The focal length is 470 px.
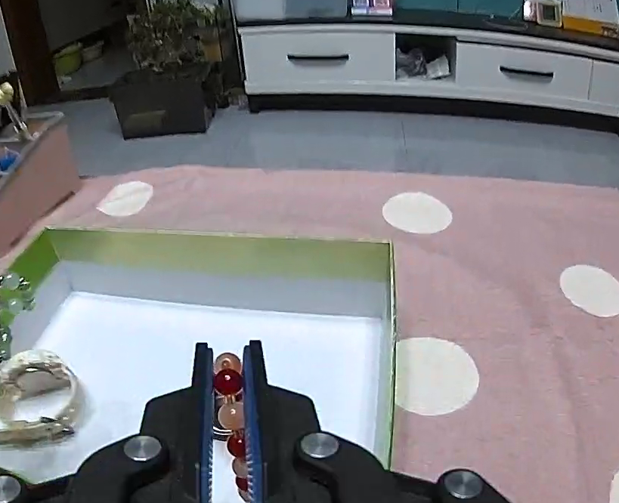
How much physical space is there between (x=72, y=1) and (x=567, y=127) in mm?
3140

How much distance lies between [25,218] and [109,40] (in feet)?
11.48

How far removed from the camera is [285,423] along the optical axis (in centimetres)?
8.9

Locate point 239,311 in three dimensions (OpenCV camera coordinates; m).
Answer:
(-0.054, 0.047, 0.360)

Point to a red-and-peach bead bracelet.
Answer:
(230, 412)

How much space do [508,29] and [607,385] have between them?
1637 millimetres

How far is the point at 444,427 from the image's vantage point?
27.5 centimetres

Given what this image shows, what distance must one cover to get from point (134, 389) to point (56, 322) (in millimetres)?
110

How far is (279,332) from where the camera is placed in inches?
13.50

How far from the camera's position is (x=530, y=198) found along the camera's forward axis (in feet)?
1.57

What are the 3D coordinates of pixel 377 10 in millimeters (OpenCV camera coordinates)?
(294, -921, 1624)

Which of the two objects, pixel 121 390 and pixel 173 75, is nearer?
pixel 121 390

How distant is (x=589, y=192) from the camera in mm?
480

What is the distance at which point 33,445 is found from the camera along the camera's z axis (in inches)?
9.97

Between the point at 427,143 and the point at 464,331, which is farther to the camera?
the point at 427,143

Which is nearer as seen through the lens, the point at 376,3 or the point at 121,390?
the point at 121,390

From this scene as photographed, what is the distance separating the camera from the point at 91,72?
9.000ft

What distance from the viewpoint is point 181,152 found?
1.63 m
